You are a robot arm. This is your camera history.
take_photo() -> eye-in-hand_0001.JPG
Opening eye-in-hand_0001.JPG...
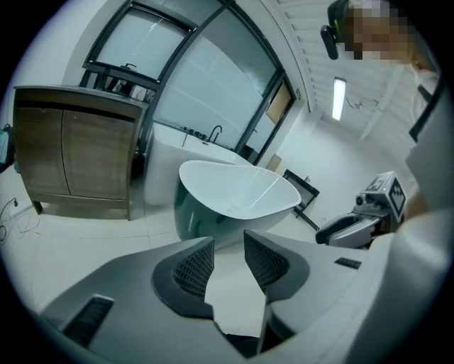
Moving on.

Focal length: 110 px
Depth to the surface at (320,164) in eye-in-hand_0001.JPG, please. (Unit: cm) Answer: 230.5 centimetres
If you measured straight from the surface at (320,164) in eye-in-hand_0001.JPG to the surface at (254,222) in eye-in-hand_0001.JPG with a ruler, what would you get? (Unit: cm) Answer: 298.8 centimetres
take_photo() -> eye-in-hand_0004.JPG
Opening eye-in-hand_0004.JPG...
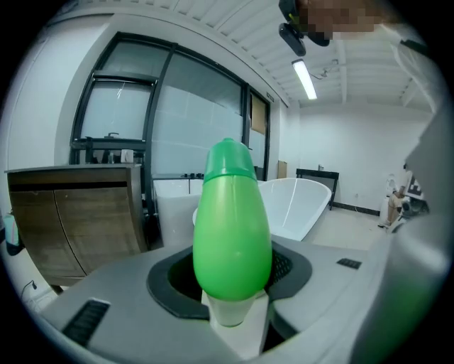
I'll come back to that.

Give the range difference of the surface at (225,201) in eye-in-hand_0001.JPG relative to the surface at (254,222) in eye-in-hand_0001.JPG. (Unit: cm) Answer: 60.9 centimetres
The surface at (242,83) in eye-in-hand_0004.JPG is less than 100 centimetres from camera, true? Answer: no
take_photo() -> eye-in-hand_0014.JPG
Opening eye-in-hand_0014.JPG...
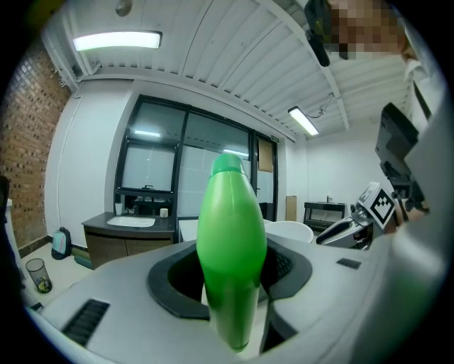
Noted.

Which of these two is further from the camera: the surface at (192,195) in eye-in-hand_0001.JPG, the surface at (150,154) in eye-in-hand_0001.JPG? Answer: the surface at (150,154) in eye-in-hand_0001.JPG
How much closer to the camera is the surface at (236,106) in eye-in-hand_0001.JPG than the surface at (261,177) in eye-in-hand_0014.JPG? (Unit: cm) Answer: 99.1 centimetres
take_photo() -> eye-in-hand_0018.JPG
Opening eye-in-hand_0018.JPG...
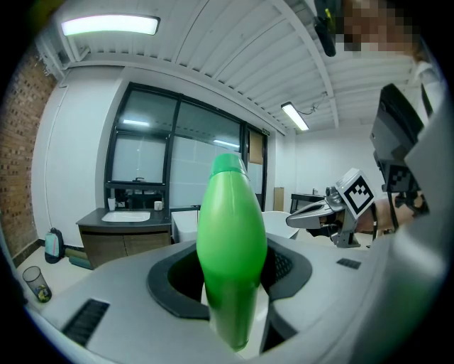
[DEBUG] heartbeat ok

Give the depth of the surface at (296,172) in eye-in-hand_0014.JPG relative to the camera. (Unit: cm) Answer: 280.0 centimetres
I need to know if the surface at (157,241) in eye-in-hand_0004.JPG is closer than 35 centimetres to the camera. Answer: no
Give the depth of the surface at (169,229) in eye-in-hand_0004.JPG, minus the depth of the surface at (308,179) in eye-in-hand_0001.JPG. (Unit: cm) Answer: -187.6 centimetres
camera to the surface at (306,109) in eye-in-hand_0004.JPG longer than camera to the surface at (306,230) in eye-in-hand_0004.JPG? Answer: yes
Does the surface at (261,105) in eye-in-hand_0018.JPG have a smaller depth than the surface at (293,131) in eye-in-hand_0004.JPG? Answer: yes
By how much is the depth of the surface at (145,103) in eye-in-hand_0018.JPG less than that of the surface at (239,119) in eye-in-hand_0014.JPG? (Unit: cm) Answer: 84.6 centimetres
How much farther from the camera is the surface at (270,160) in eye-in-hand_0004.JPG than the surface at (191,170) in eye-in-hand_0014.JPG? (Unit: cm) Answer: 76.1 centimetres
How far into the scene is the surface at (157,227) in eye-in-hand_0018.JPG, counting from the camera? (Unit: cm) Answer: 69.2 centimetres
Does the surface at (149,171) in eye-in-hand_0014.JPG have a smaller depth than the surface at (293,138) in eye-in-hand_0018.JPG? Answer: yes
